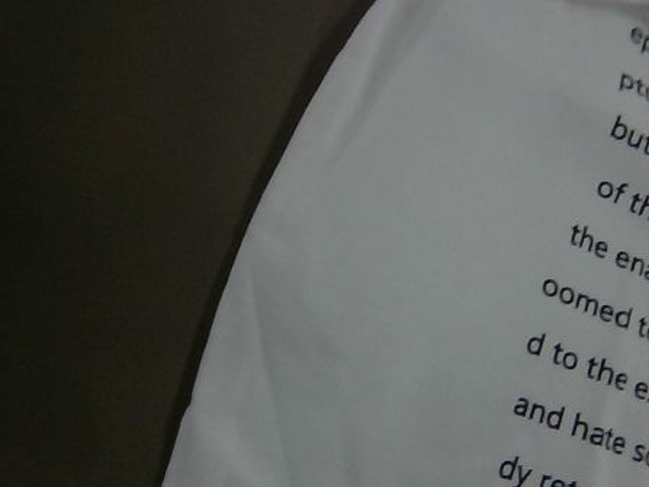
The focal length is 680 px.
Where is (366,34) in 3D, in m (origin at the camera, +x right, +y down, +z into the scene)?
(0.015, -0.072, 0.232)

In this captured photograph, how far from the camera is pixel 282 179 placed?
220 mm

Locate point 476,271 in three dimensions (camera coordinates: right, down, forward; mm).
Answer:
(54, 10, 237)

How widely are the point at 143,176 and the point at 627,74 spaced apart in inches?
7.44

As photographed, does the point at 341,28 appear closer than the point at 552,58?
Yes

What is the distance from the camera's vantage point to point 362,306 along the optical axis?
22.4 cm

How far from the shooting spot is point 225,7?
8.65 inches

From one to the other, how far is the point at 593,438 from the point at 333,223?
12.4cm

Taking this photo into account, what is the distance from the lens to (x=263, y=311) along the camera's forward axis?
0.705ft

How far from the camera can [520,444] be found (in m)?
0.235

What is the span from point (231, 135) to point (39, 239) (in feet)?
0.212

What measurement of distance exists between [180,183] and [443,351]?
0.340 feet

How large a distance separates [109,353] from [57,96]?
7.8 cm

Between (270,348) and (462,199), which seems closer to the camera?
(270,348)

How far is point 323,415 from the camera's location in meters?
0.218

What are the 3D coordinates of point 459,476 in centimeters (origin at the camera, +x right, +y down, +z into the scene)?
(4.6, 7.9, 22.9)

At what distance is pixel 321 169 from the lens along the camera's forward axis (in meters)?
0.224

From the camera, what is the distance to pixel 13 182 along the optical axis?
7.83 inches

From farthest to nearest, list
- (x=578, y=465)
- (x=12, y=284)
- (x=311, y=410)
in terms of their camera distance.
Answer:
(x=578, y=465) → (x=311, y=410) → (x=12, y=284)

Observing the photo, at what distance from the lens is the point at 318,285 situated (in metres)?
0.221

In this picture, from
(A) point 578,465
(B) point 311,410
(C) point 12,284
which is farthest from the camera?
(A) point 578,465

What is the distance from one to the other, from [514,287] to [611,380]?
53 mm
